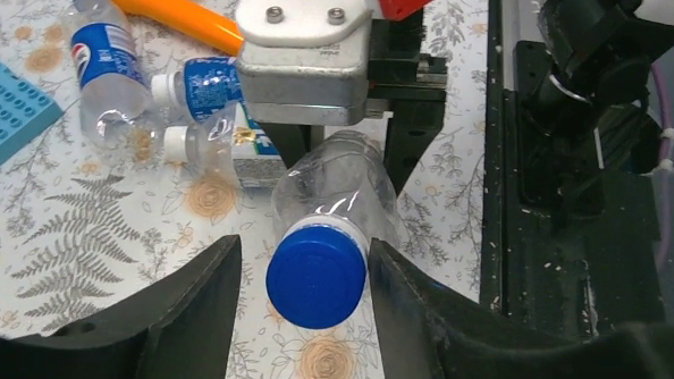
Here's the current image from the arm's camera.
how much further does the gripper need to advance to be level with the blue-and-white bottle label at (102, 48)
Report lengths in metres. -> 0.276 metres.
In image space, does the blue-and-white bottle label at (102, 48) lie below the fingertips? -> No.
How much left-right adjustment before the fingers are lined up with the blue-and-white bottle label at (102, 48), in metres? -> 0.187 metres left.
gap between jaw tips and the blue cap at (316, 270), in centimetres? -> 1.7 centimetres.
